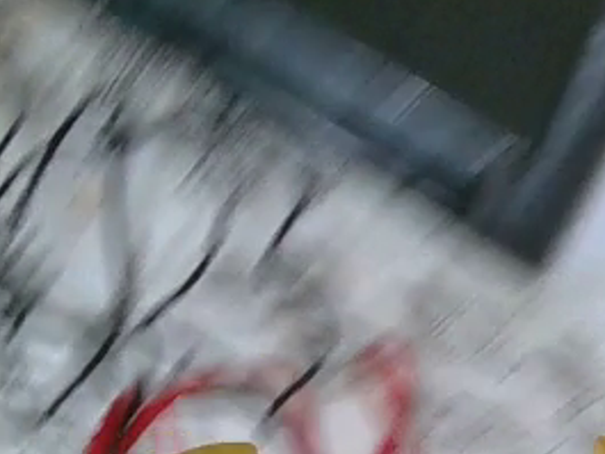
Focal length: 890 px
How far is pixel (x=3, y=391) from me, looking through this camera (centimeters)? -> Roughly 21.8 centimeters.
Kindly provide the distance between pixel (x=17, y=122) and pixel (x=507, y=420). Use centimeters. -> Roughly 13.6 centimeters.
Of pixel (x=507, y=420) and pixel (x=35, y=331), is the latter farther from the camera? True or false? -> True.
Distance of pixel (x=17, y=122) from camera < 60 centimeters? True or false? -> True.
Need the farther of pixel (x=140, y=343) and pixel (x=236, y=30) from the camera. -> Pixel (x=140, y=343).
Let me know the depth of pixel (x=466, y=427). Use centimeters. -> Roughly 19.0 centimeters.
